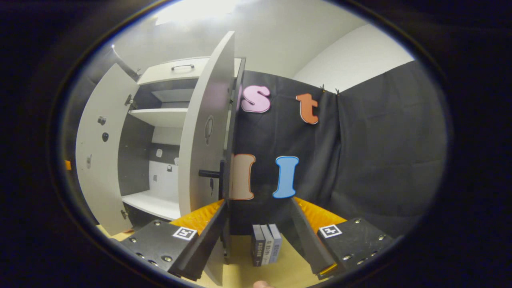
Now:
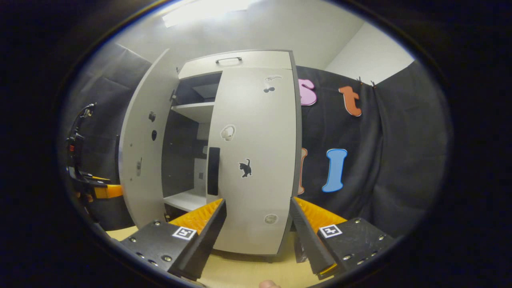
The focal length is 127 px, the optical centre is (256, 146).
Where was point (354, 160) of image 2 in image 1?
[307, 167]
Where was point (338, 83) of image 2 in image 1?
[297, 91]
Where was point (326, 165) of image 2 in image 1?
[275, 172]
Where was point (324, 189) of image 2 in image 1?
[274, 195]
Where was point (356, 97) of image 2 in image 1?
[314, 104]
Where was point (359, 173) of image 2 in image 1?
[313, 180]
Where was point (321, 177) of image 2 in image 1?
[270, 184]
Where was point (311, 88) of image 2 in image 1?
[266, 95]
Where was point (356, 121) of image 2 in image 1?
[311, 129]
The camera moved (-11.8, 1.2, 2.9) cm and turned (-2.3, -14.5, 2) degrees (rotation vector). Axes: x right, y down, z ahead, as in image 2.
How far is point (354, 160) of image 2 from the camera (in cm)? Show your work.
Match in image 1: (307, 167)
Lens distortion: too large to triangulate
Depth by eye ~ 68.2 cm
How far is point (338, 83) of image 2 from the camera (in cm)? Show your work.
Match in image 1: (297, 91)
Lens distortion: too large to triangulate
Depth by eye ~ 68.4 cm
